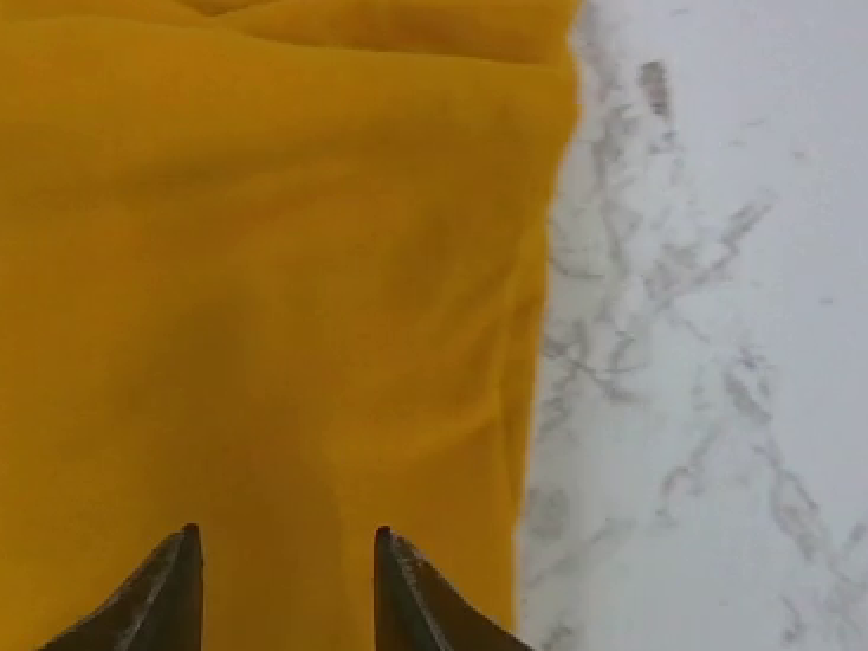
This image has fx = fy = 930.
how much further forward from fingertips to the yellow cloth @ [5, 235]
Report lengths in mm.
~51 mm.

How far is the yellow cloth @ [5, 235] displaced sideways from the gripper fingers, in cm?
Left 4.9 cm.

